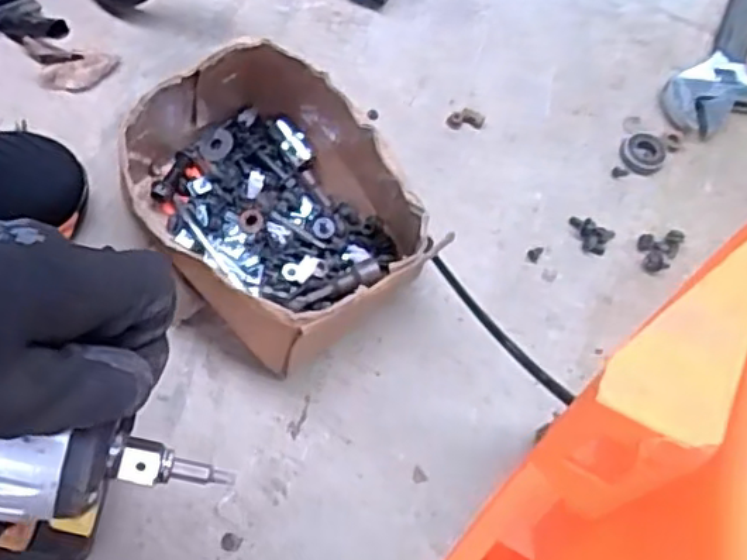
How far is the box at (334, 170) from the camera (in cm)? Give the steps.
Endpoints: (172, 76), (367, 317)
Actual size ~ 21.6 cm
Size in the image = sqrt((367 - 172)**2 + (317 - 76)**2) = 310 px
Focal length ~ 790 px
Distance from the camera = focal length * actual size / size in the image = 790 * 21.6 / 310 = 55.0 cm
